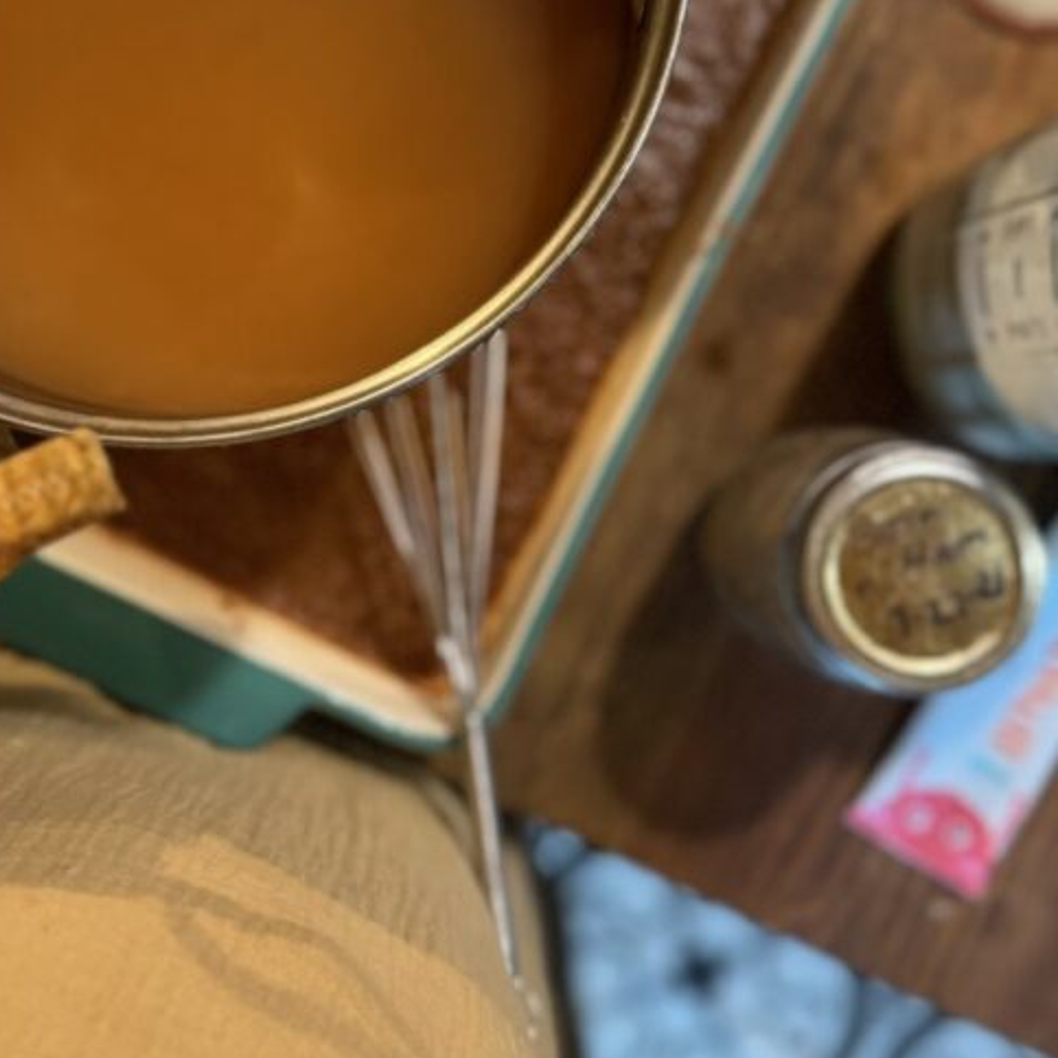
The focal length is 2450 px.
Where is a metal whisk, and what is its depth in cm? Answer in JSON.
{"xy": [452, 557], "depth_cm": 75.7}
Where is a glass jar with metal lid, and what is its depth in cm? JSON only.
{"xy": [877, 557], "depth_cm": 73.9}
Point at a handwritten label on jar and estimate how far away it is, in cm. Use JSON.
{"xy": [925, 572], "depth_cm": 73.9}
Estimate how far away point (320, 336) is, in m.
0.608
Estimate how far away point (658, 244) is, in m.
0.766
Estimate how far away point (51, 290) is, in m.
0.610
